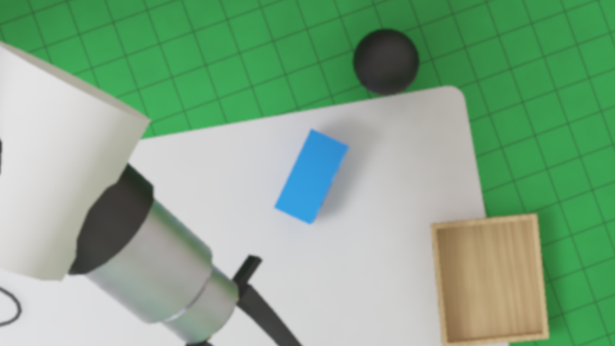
Could you estimate how far the tray near (489, 281) is from the camera?
=> 1.007 m
The point at (304, 118) — depth?
=> 1.026 m
Tell me how far into the scene the block near (312, 177) sits, measured from the camera.
=> 0.986 m
distance from camera to the ball near (385, 61)?
=> 0.957 m
